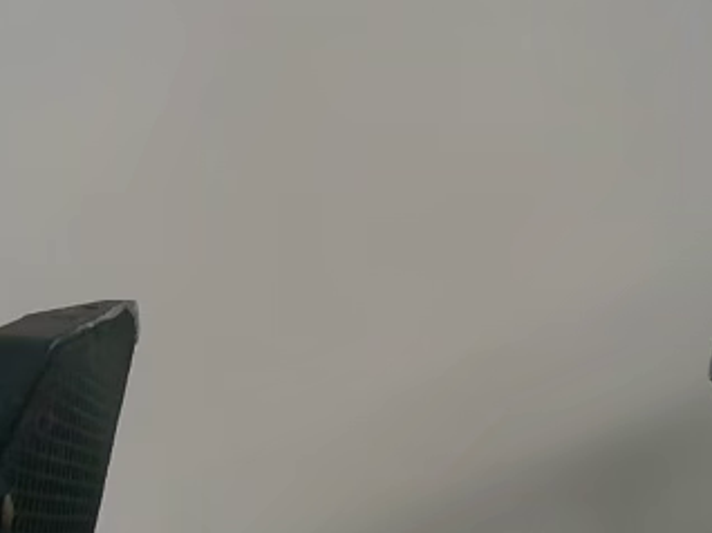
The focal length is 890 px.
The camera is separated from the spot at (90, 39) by 31.9 centimeters.
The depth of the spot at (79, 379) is 8.2 centimeters.
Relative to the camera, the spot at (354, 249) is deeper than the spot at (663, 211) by 3.0 centimeters.
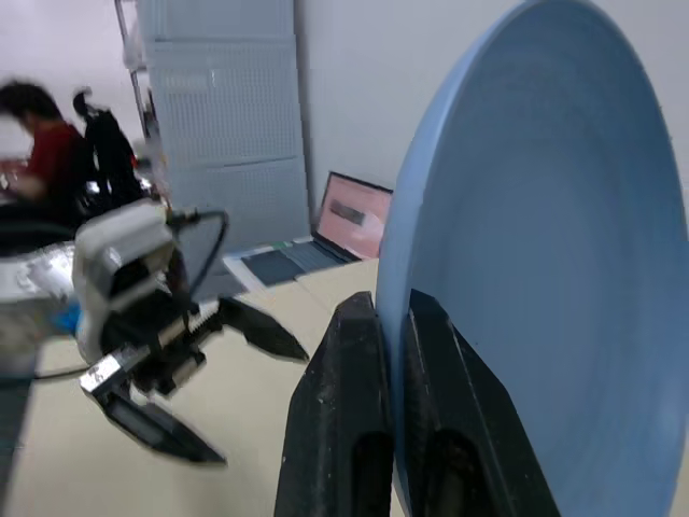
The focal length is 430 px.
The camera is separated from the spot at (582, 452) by 16.0 centimeters.
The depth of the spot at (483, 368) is 6.8 centimeters.
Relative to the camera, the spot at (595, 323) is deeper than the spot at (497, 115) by 5.2 centimeters.
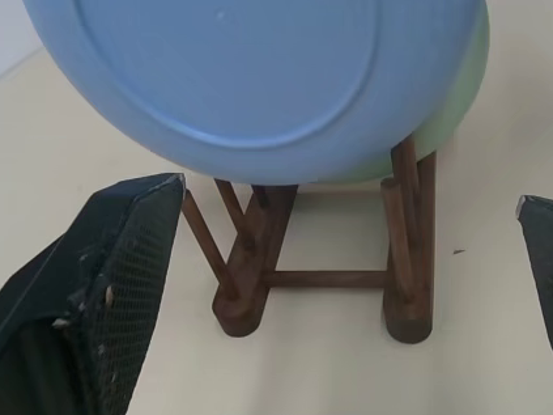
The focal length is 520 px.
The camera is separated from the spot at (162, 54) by 16.1 centimeters.
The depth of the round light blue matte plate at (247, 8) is 14.4 centimeters.
